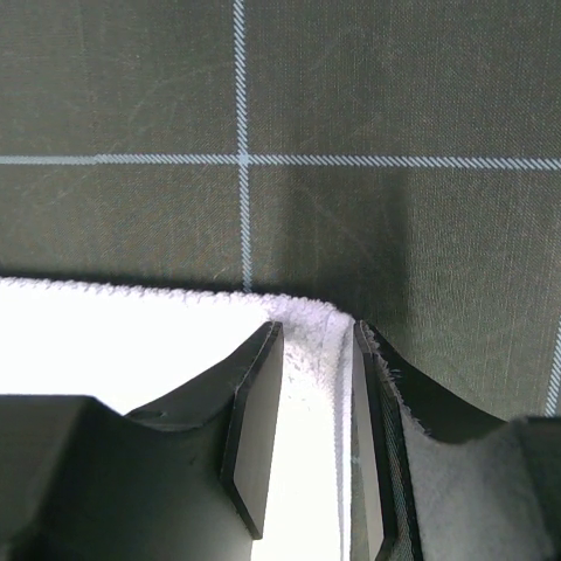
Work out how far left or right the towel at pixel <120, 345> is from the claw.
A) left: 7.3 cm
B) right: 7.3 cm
A

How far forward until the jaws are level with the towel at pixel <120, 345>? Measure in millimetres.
8 mm

